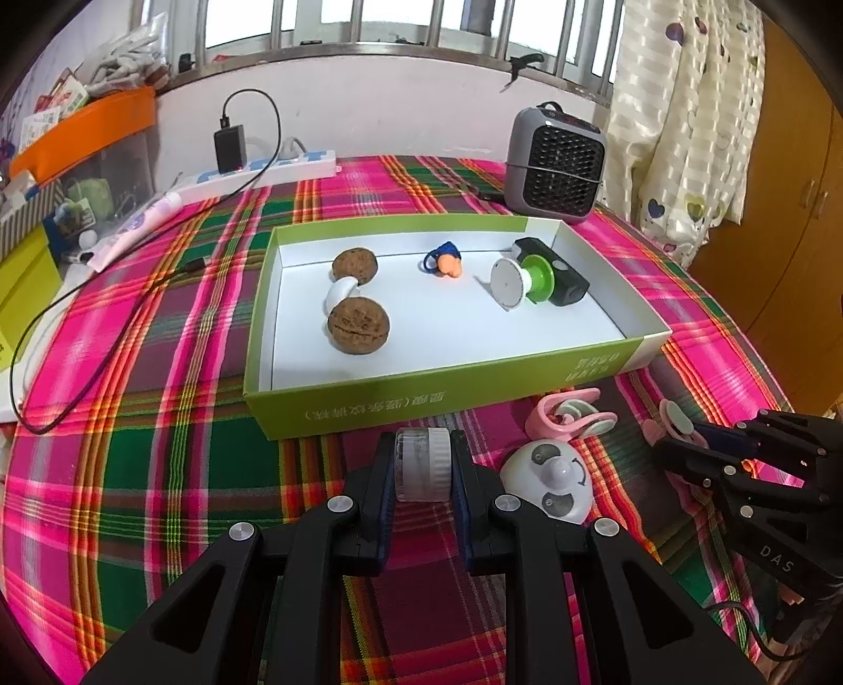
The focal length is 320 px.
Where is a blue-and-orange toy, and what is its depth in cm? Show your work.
Location: (443, 260)
Endpoints: (426, 255), (461, 261)
Apparent span = sqrt((461 - 426)^2 + (261 - 255)^2) = 36 px
Physical span ≈ 2.6 cm
Distance = focal length * physical span / apparent span = 320 * 2.6 / 36 = 23.1 cm
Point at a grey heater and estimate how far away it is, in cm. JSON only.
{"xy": [557, 153], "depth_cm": 27.0}
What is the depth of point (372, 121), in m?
0.46
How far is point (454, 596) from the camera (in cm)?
9.8
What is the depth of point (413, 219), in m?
0.22
